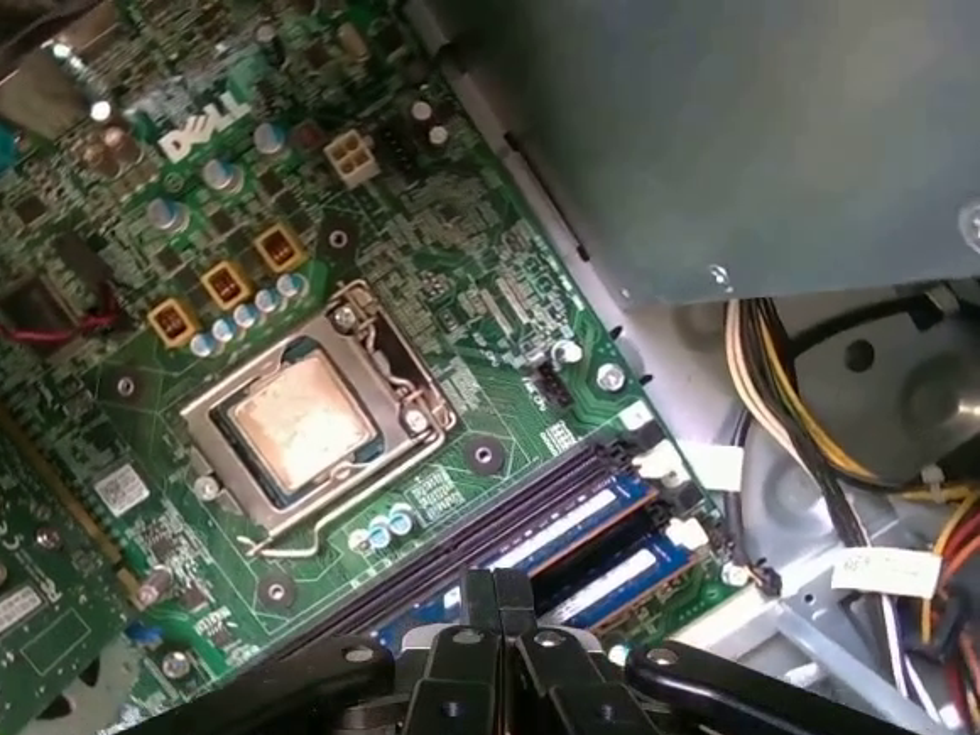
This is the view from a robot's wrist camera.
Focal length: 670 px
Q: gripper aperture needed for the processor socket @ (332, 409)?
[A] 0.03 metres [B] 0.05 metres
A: [B] 0.05 metres
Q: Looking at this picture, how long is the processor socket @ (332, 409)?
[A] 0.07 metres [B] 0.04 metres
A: [A] 0.07 metres
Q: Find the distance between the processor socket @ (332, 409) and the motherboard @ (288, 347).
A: 0.02 metres.
